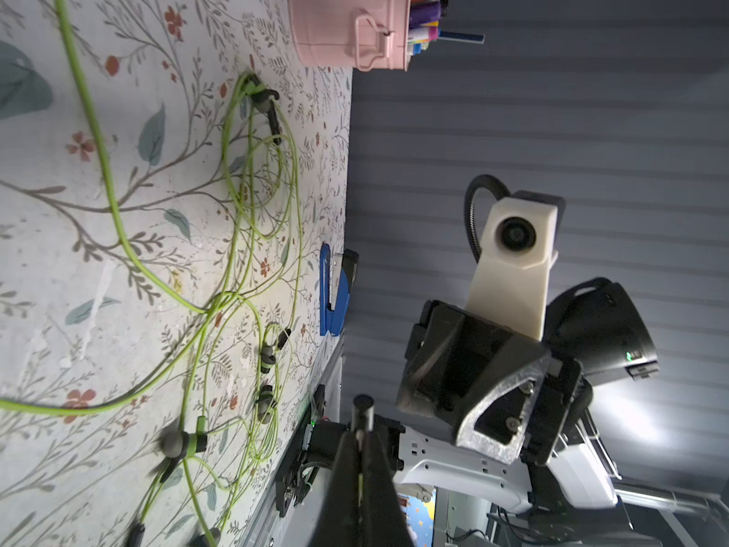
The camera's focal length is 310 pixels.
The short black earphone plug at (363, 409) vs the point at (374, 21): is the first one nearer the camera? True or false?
true
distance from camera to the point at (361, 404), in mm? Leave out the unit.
93
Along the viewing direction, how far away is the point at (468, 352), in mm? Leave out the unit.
187
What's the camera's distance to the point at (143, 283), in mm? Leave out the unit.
157
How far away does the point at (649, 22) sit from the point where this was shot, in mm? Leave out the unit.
557
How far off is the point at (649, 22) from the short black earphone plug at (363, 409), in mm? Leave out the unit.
825
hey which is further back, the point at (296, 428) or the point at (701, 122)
point at (701, 122)
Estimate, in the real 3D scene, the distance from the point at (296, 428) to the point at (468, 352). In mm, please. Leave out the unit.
355
